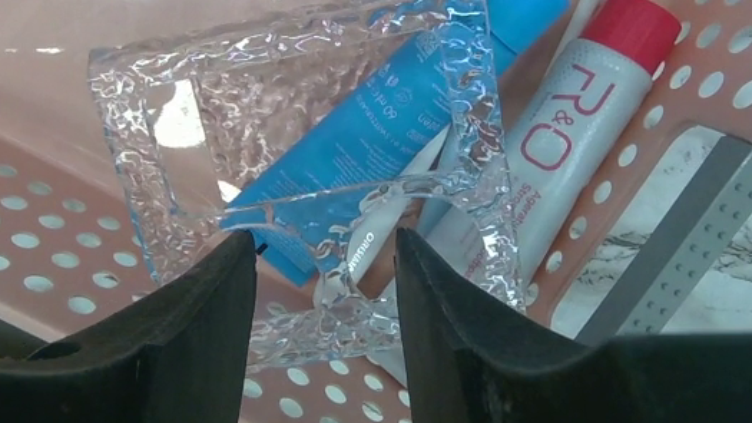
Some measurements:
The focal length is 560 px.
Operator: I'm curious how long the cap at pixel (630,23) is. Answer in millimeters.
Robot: 28 millimetres
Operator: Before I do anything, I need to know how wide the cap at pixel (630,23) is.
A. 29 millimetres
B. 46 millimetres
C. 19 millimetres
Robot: C
